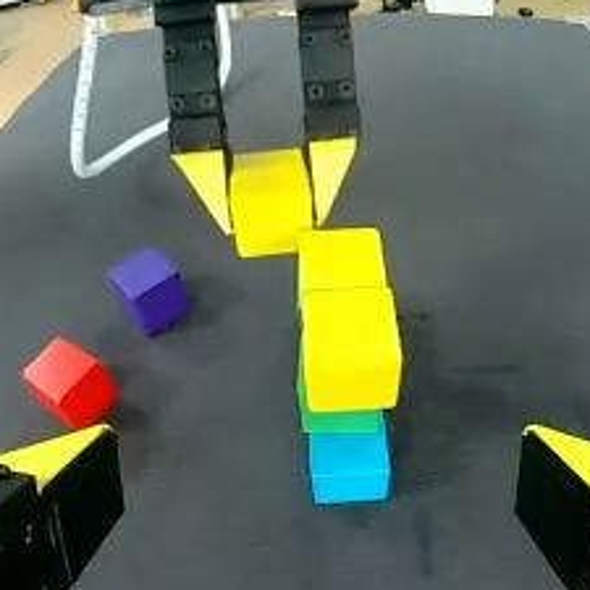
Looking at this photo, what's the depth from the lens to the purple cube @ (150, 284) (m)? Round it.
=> It's roughly 0.27 metres from the lens.
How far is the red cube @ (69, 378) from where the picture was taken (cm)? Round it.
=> It's about 23 centimetres away.
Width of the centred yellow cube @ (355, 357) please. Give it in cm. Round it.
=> 3 centimetres wide.
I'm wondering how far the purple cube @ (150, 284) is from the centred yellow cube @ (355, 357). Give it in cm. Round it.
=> roughly 15 centimetres
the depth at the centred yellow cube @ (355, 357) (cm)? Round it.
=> 17 centimetres.
